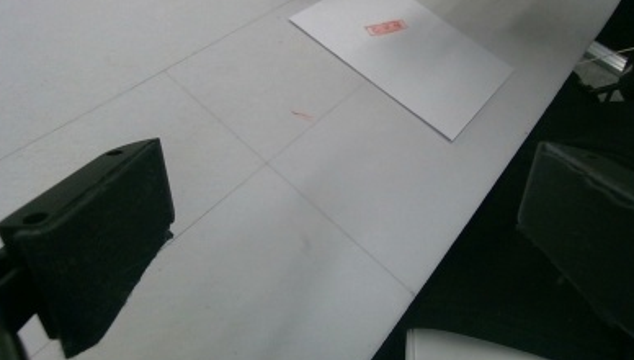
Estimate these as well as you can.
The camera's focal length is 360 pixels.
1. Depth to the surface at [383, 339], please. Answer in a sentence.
From the viewpoint of this photo, the surface at [383, 339] is 16.9 centimetres away.
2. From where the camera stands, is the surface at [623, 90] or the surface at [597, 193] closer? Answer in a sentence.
Of the two, the surface at [623, 90] and the surface at [597, 193], the one nearest the camera is the surface at [597, 193].
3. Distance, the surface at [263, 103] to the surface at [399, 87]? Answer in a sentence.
Between the surface at [263, 103] and the surface at [399, 87], the distance is 9.6 centimetres.
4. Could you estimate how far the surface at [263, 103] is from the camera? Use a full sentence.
The distance from the camera to the surface at [263, 103] comes out to 22.4 centimetres.
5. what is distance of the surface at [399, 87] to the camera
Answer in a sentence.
The camera sees the surface at [399, 87] at a depth of 24.9 centimetres.
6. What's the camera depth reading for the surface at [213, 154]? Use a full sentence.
The distance from the camera to the surface at [213, 154] comes out to 20.2 centimetres.
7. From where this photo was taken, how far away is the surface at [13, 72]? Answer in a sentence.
The range from the camera to the surface at [13, 72] is 20.7 centimetres.
